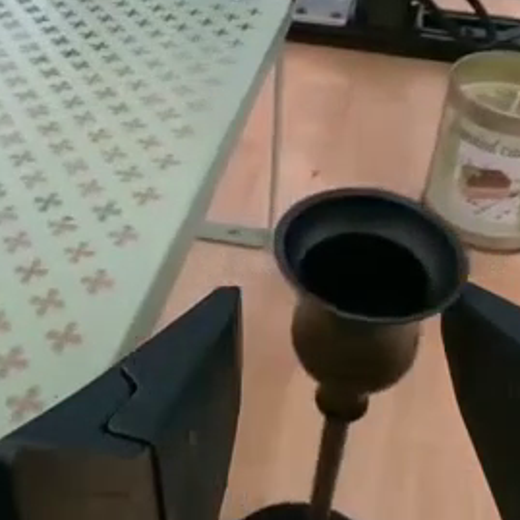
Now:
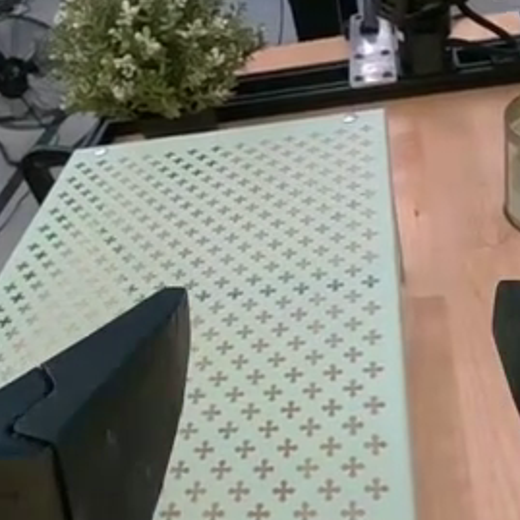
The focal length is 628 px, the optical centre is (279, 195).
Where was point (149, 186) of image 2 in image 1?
out of view
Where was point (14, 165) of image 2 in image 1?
out of view
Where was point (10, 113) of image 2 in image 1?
out of view
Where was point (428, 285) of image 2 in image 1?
hidden
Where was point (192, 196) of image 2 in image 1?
out of view
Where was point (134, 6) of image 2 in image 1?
out of view
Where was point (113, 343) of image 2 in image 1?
on the gripper
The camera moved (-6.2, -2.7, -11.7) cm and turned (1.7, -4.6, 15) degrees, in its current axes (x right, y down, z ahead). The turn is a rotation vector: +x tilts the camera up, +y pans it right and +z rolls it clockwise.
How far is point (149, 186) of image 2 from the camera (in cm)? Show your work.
In image 1: out of view, so can't triangulate
Estimated depth ≈ 38.3 cm
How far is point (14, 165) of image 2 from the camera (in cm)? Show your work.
In image 1: out of view, so can't triangulate
Estimated depth ≈ 250.7 cm
